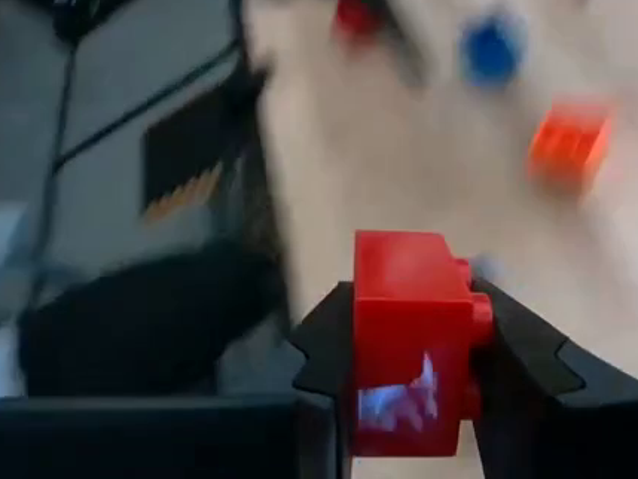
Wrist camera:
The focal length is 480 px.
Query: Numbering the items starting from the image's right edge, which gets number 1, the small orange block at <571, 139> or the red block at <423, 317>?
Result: the small orange block
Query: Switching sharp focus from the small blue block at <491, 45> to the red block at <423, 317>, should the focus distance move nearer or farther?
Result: nearer
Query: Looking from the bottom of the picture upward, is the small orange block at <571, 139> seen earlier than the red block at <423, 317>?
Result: no
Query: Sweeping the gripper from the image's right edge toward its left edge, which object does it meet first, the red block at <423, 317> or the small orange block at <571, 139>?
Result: the small orange block
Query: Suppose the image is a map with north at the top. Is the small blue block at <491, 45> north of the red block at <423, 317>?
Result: yes
